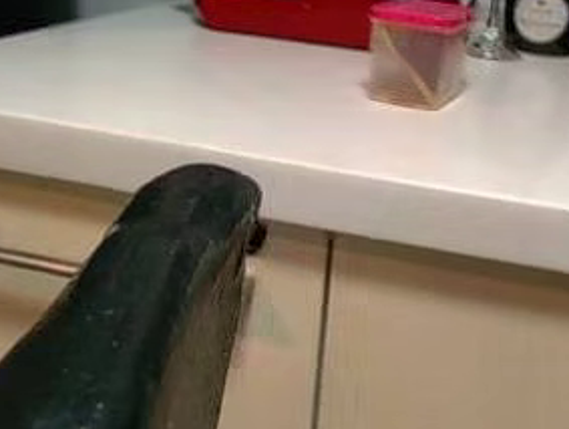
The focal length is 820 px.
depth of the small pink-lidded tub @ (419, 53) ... 530 mm.
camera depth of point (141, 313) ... 69 mm.
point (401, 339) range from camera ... 445 mm.
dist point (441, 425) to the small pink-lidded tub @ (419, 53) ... 234 mm.
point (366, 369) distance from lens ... 459 mm.
